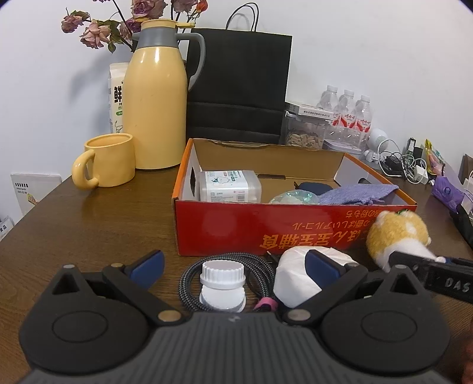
(1) Would a hand coming straight in from the right edge of the frame pass the yellow mug's horizontal position before reaching the white ribbed cap at (219, 273)'s?
A: no
B: yes
Solution: A
(2) From the camera's view, a person staring at the yellow mug hears 'look at the white ribbed cap at (219, 273)'. Which way do they turn, right or left?
A: left
B: right
Solution: B
(3) If this image loads line by line from the top down, which of the white ribbed cap at (219, 273) or the yellow mug appears on screen first?
A: the white ribbed cap
B: the yellow mug
Solution: B
(4) With the white ribbed cap at (219, 273) in the right hand and the yellow mug in the left, each pinched across its width, which hand has the larger gap between its fingers, left arm or right arm?
A: right arm
B: left arm
Solution: B
(5) Towing the white ribbed cap at (219, 273) and the yellow mug away from the lens together, is the white ribbed cap at (219, 273) the trailing one?
A: yes
B: no
Solution: A
(6) Is this statement true or false: the yellow mug is smaller than the white ribbed cap at (219, 273) in real life?
A: true
B: false
Solution: B
